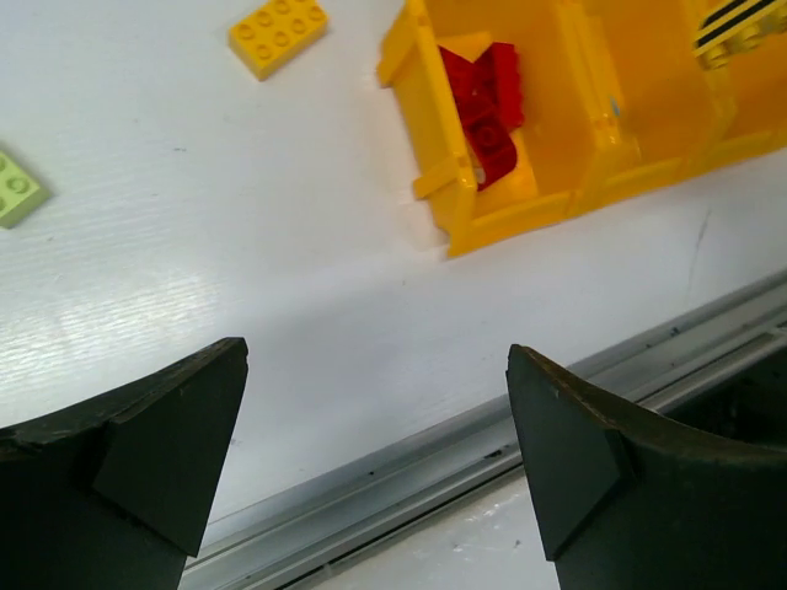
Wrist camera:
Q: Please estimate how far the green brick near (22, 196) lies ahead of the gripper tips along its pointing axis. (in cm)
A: Approx. 13.2 centimetres.
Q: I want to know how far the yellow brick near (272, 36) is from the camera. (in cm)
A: Its depth is about 31.9 centimetres.
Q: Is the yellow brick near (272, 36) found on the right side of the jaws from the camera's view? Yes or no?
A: no
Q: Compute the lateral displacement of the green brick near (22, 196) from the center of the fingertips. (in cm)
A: Maybe 20.4 centimetres left.
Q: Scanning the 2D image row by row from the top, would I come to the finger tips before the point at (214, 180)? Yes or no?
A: No.
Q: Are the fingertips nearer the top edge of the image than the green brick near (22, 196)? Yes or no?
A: No.
